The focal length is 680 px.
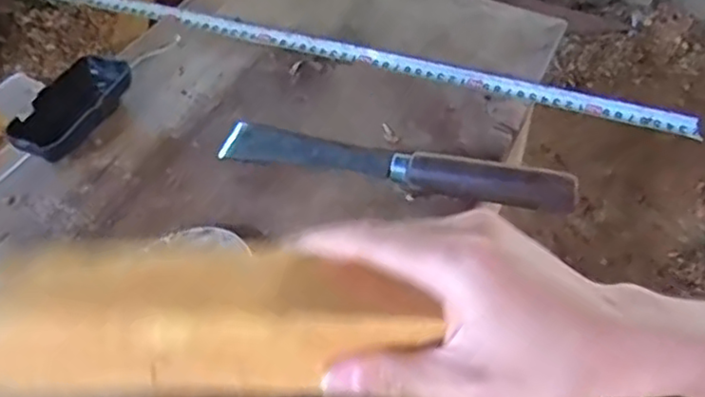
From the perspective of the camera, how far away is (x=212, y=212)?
49.7 cm

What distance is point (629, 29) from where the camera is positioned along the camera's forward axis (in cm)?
175.1

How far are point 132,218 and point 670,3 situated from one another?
1.79 m

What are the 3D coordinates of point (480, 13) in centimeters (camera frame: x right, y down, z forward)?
(12.2, -17.6, 64.5)

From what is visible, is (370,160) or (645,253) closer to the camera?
(370,160)

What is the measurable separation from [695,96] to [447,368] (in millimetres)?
1607

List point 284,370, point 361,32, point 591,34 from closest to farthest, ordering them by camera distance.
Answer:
point 284,370 < point 361,32 < point 591,34

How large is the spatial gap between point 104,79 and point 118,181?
0.362ft

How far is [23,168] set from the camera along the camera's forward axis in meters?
0.53

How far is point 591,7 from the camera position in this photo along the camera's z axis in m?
1.87

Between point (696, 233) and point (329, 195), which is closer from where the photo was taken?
point (329, 195)

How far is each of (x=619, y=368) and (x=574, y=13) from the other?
1.64m

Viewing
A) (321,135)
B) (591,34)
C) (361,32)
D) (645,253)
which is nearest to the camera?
(321,135)

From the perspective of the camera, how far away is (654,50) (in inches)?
66.97

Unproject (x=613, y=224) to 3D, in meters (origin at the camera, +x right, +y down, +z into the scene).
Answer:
(0.542, 0.054, 1.410)

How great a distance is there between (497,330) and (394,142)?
27.0 cm

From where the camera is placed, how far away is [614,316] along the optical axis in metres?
0.30

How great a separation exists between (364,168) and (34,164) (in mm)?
255

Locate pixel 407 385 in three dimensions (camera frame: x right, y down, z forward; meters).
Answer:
(0.024, 0.081, 0.293)

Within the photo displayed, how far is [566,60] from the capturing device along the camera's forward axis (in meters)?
1.72

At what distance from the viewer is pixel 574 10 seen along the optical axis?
176.7 cm

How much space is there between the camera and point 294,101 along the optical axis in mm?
569

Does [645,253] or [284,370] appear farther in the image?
[645,253]
